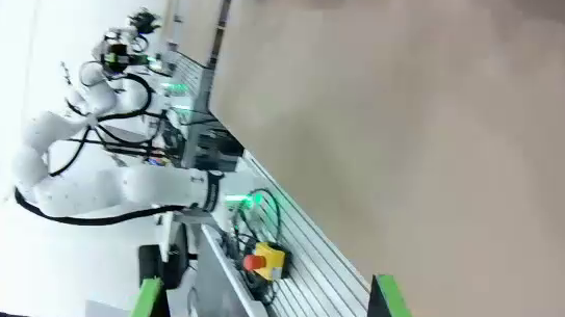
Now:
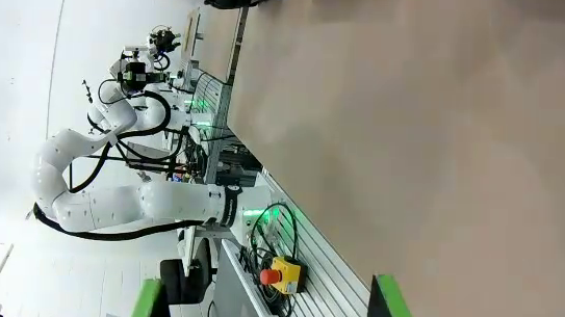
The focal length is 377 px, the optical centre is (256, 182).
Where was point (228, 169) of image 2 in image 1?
[206, 154]
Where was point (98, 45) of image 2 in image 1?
[76, 27]
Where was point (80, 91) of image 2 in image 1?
[58, 74]
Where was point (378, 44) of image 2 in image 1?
[372, 34]
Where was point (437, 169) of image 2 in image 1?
[432, 161]
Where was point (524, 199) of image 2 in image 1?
[520, 193]
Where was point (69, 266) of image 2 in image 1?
[46, 251]
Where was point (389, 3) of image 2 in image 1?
out of view
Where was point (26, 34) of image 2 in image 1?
[5, 16]
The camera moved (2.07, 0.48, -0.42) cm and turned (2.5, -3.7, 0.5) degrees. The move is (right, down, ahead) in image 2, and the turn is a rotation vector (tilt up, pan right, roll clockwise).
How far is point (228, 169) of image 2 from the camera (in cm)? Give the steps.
Same point in image 1: (206, 154)
Lens distortion: small
Without the rotation = (206, 154) rotated by (-2.5, 3.7, -0.5) degrees = (231, 171)
Disparity in x = 231 − 228 = 3 px, too small to triangulate
Depth ≈ 255.9 cm
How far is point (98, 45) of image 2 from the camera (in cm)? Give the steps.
Same point in image 1: (76, 27)
Lens distortion: too large to triangulate
Depth ≈ 387.5 cm
